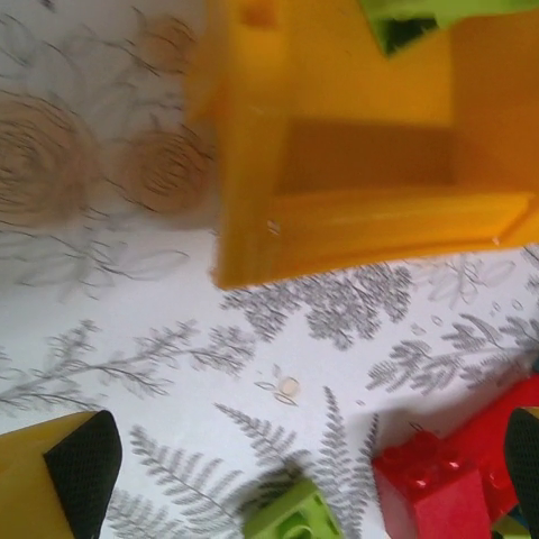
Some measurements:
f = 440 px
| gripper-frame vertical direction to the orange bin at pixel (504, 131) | up |
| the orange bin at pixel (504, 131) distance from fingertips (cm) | 12.7 |
